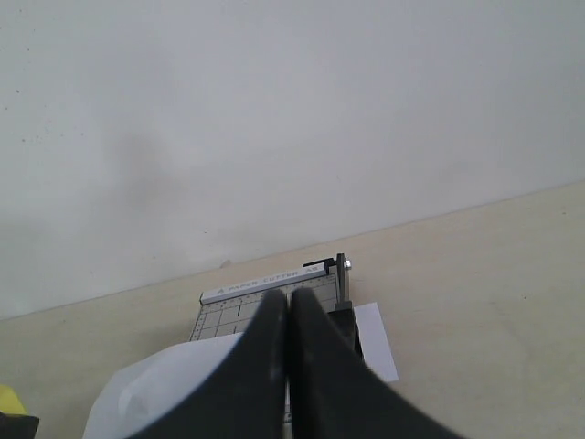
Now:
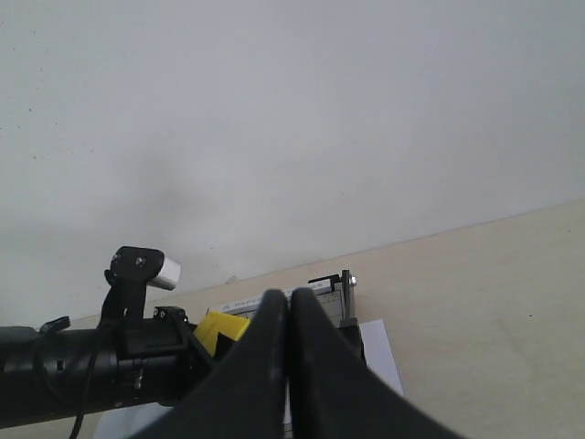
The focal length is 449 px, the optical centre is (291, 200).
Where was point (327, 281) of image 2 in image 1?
[322, 264]
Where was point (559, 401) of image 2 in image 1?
[554, 382]
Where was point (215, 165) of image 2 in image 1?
[208, 148]
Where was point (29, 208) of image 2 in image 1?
[19, 192]
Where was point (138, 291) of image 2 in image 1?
moved
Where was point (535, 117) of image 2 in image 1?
[532, 98]
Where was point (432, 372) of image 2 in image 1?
[427, 355]
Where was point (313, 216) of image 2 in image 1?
[308, 199]
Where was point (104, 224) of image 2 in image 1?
[96, 208]
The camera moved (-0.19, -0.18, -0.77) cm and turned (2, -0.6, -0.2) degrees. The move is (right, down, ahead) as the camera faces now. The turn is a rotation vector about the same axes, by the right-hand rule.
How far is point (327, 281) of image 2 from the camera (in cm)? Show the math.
In image 1: (322, 264)
Lens distortion: small
Corrected for the turn = (322, 264) rotated by (-2, 0.6, 0.2) degrees = (327, 280)
Shift in y = 280 - 281 = -1 px, too small to triangulate
Estimated depth ≈ 56.1 cm
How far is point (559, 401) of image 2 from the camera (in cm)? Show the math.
In image 1: (554, 382)
Lens distortion: small
Corrected for the turn = (554, 382) rotated by (-2, 0.6, 0.2) degrees = (564, 403)
Shift in x = 564 - 559 = 5 px, too small to triangulate
Estimated depth ≈ 36.3 cm
